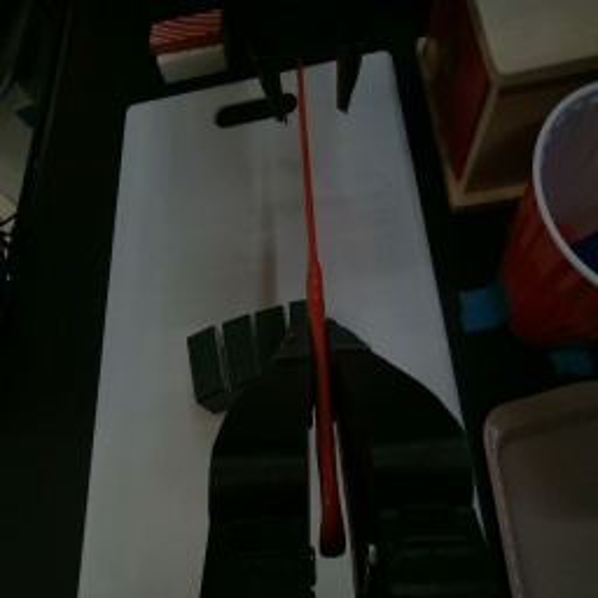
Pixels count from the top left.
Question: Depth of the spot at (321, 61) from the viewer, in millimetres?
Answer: 387 mm

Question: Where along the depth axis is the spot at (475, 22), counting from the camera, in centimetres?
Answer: 23.4 cm

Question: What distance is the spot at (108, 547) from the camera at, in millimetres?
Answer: 261 mm

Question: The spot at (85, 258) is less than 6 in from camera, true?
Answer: no

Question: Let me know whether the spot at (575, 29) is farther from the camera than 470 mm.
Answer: no

